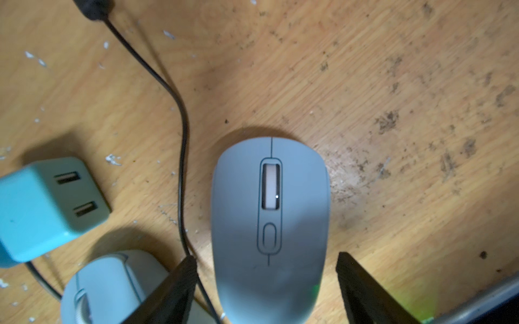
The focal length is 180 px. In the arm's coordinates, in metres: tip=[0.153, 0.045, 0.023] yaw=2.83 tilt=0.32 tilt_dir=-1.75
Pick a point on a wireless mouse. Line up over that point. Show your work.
Wireless mouse: at (269, 219)
Going straight down, the gripper lands at: (272, 265)
Error right in the image ≈ -0.002 m
Error up in the image ≈ 0.028 m
Image right, in the arm's axes = (cos(yaw), sin(yaw)) = (cos(2.83), sin(2.83)) = (-0.952, 0.307)
Image up, in the arm's axes = (-sin(yaw), cos(yaw)) = (-0.307, -0.952)
Move = error right * image right + error up * image up = -0.002 * (-0.952, 0.307) + 0.028 * (-0.307, -0.952) = (-0.007, -0.027) m
Target = tip + move = (0.153, 0.045) + (-0.007, -0.027) = (0.146, 0.018) m
Distance to move = sqrt((-0.007)^2 + (-0.027)^2) = 0.028 m
Lined up to begin with (within 0.02 m)? 0.028 >= 0.02, so no
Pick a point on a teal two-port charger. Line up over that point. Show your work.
Teal two-port charger: at (47, 201)
Going straight down, the gripper lands at: (272, 265)
Error right in the image ≈ -0.112 m
Error up in the image ≈ 0.031 m
Image right, in the arm's axes = (cos(yaw), sin(yaw)) = (cos(2.83), sin(2.83)) = (-0.952, 0.307)
Image up, in the arm's axes = (-sin(yaw), cos(yaw)) = (-0.307, -0.952)
Move = error right * image right + error up * image up = -0.112 * (-0.952, 0.307) + 0.031 * (-0.307, -0.952) = (0.097, -0.064) m
Target = tip + move = (0.153, 0.045) + (0.097, -0.064) = (0.250, -0.019) m
Distance to move = sqrt(0.097^2 + (-0.064)^2) = 0.116 m
Lined up to begin with (within 0.02 m)? 0.116 >= 0.02, so no
